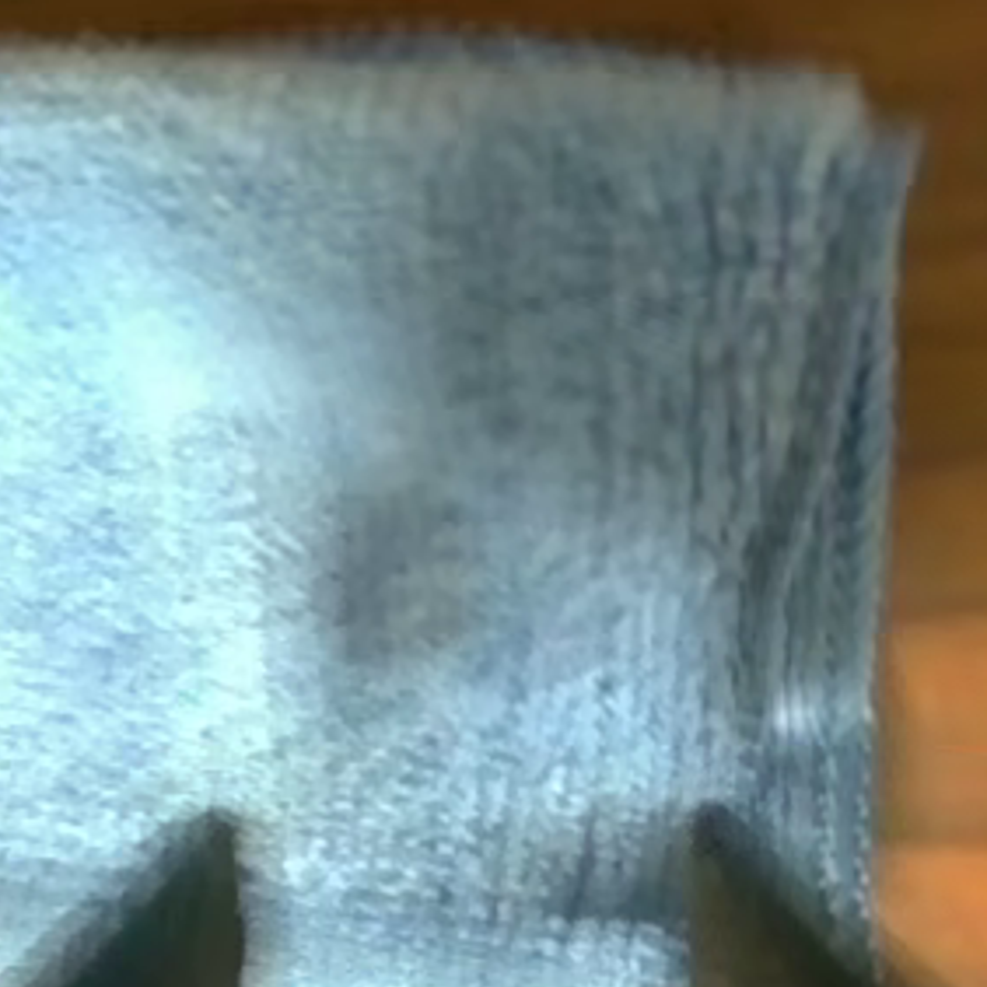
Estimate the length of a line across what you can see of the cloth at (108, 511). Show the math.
Physical span ≈ 9.1 cm
Edge pixels: (94, 895), (126, 52)
Span in pixels = √((126 − 94)² + (895 − 52)²) = 844 px
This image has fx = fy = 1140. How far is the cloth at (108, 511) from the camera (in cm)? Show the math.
Distance = focal length × physical span ÷ span in pixels = 1140 × 9.1 ÷ 844 = 12.3 cm
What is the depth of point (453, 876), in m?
0.120
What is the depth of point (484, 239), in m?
0.099
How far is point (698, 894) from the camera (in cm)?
9.3
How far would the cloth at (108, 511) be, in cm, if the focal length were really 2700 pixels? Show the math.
Distance = focal length × physical span ÷ span in pixels = 2700 × 9.1 ÷ 844 = 29.1 cm
